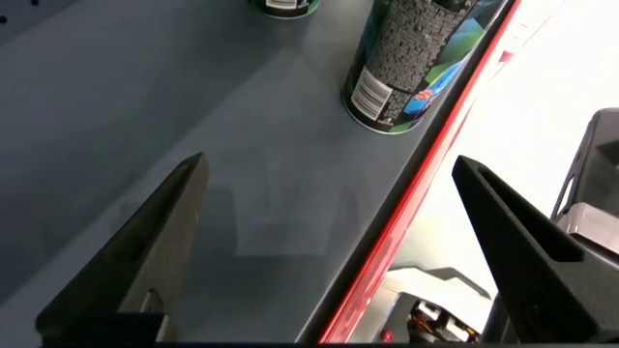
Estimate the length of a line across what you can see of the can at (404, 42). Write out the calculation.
Physical size ≈ 6.3 cm
Endpoints: (367, 18), (454, 76)
Size in the image = √((454 − 367)² + (76 − 18)²) = 105 px
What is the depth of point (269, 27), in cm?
26.8
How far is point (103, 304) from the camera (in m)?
0.07
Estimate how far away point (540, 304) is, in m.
0.08
